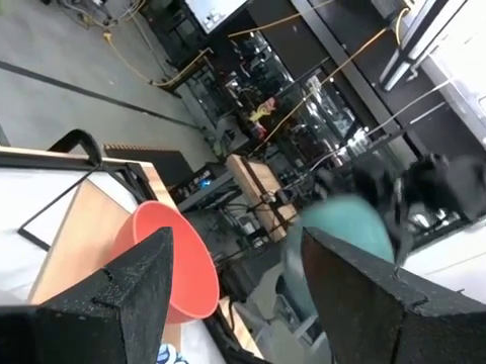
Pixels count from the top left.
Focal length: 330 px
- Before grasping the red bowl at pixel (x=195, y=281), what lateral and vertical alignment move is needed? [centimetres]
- Left by 2.9 cm and down by 21.6 cm
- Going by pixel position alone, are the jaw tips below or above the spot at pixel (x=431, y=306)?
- Above
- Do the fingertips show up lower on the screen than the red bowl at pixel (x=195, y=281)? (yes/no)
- No
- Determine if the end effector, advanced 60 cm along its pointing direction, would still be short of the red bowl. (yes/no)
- No
